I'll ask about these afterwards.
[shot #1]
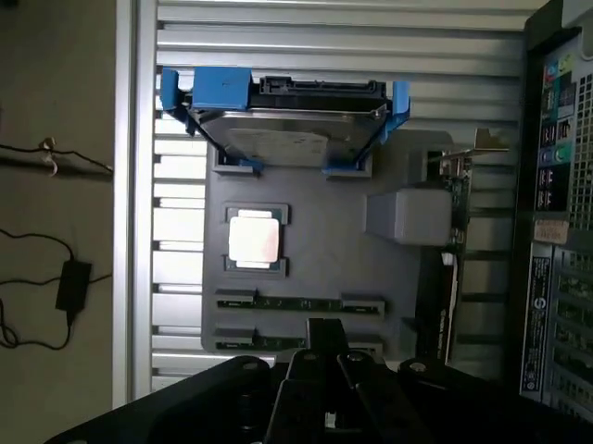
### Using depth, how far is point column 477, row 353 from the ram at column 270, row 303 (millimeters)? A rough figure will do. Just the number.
198

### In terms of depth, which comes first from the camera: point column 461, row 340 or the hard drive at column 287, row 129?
hard drive at column 287, row 129

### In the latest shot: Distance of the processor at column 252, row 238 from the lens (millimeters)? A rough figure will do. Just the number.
311

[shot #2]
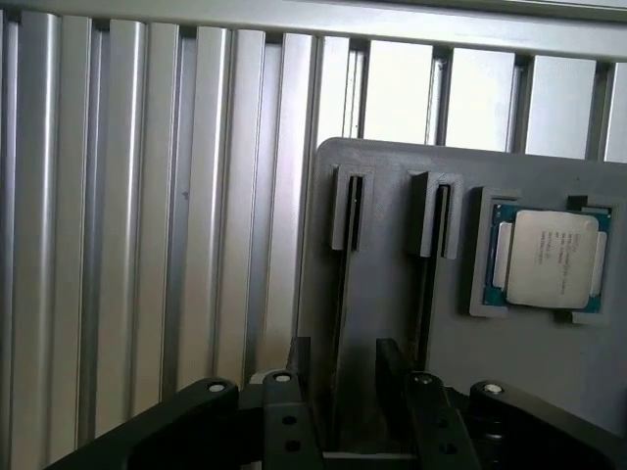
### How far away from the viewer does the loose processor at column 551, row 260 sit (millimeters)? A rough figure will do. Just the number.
167

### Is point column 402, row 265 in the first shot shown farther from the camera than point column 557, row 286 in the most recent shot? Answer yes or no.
Yes

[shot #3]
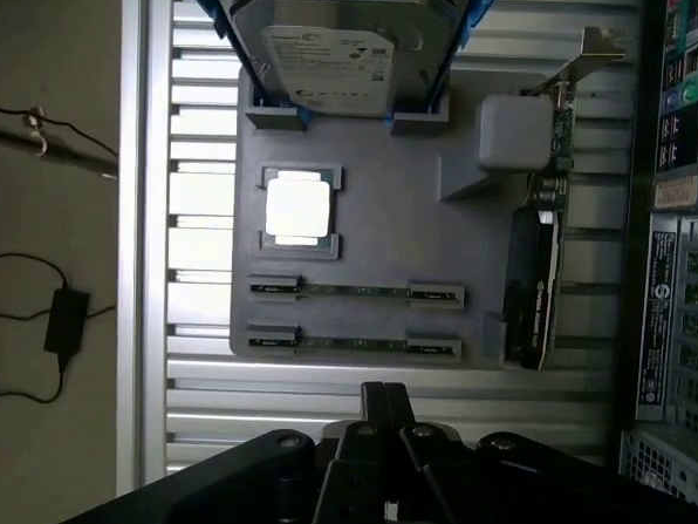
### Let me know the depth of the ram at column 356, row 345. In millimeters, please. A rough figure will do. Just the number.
326

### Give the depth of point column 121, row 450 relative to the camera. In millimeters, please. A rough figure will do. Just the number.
337

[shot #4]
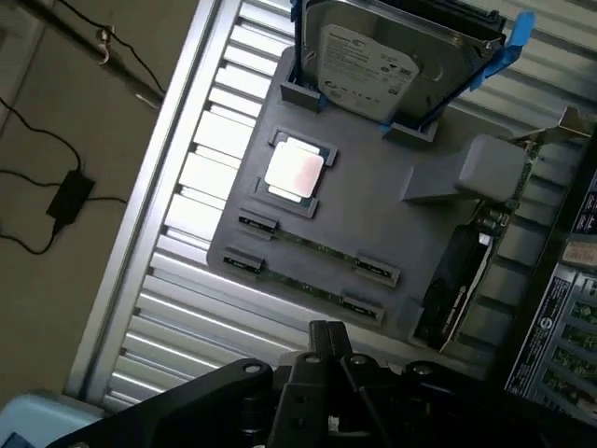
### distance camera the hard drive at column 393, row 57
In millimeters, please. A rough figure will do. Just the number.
206

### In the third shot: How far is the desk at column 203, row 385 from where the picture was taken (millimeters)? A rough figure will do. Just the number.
342

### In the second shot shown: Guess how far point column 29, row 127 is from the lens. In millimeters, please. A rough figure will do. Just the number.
181

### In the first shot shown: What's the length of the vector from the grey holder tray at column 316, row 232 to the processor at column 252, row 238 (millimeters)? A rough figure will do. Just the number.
57

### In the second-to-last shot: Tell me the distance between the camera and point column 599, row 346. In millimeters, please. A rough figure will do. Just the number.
333

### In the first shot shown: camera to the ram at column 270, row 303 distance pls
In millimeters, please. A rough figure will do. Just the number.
326

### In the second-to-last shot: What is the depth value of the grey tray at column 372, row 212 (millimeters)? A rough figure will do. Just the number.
322

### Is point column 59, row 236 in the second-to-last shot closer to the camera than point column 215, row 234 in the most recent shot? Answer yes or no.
No

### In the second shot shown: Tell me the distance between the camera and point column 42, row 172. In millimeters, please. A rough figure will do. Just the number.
182

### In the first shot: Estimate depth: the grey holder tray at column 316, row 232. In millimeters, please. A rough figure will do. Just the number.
324

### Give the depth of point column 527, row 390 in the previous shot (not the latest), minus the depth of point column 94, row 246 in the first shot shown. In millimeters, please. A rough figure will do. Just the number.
-855

